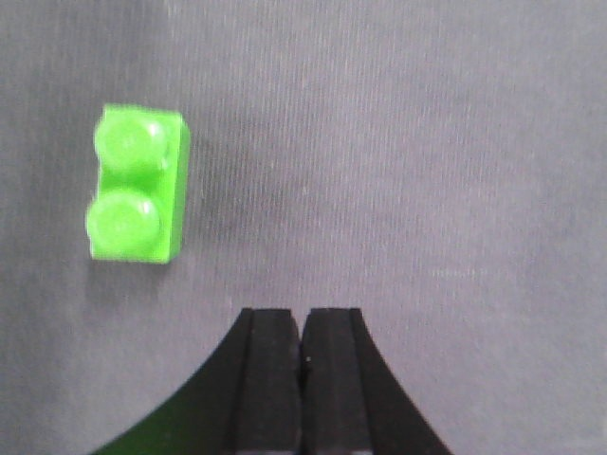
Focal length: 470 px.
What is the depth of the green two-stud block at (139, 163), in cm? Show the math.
Real span ~ 6.2 cm
Edges: (131, 260), (145, 108)
Span in pixels = sqrt((145 - 131)**2 + (260 - 108)**2) = 153 px
Distance from the camera = focal length * real span / span in pixels = 470 * 6.2 / 153 = 19.0 cm
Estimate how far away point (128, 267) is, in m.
0.234
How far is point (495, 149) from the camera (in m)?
0.246
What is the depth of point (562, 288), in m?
0.254
